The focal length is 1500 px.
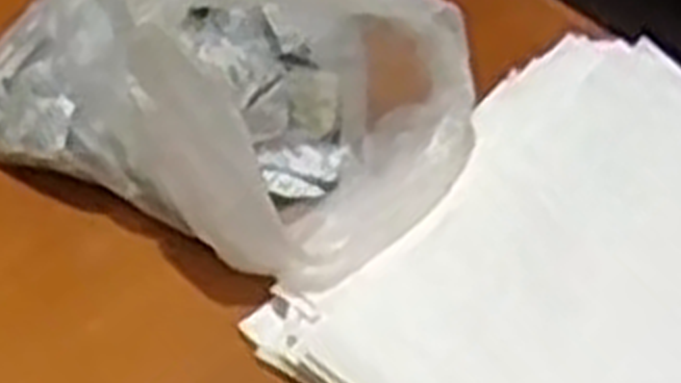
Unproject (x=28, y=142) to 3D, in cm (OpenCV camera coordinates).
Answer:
(-15.2, -2.4, 72.4)

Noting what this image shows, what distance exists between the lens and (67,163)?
2.346ft

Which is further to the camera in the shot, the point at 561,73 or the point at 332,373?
the point at 561,73

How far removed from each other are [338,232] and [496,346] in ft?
0.308

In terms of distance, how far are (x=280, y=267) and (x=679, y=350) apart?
17.9cm

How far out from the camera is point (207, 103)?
653 millimetres

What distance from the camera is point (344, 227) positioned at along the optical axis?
703 millimetres

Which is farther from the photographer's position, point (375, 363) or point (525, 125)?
point (525, 125)

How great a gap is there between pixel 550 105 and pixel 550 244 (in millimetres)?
85

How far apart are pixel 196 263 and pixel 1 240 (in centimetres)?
9.4

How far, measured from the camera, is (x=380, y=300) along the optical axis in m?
0.669

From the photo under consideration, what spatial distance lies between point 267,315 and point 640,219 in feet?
0.590

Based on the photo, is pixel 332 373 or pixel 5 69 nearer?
pixel 332 373

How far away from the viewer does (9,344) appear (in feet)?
2.176

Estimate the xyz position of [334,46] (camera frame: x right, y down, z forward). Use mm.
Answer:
(-3, -73, 762)

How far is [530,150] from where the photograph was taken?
2.396 ft

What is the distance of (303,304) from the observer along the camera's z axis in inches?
26.47

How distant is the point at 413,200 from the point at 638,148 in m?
0.118

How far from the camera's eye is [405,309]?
2.187 ft

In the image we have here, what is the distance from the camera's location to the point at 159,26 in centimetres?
64.7

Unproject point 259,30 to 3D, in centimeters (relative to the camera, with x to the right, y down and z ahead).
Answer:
(-4.2, -8.3, 77.5)
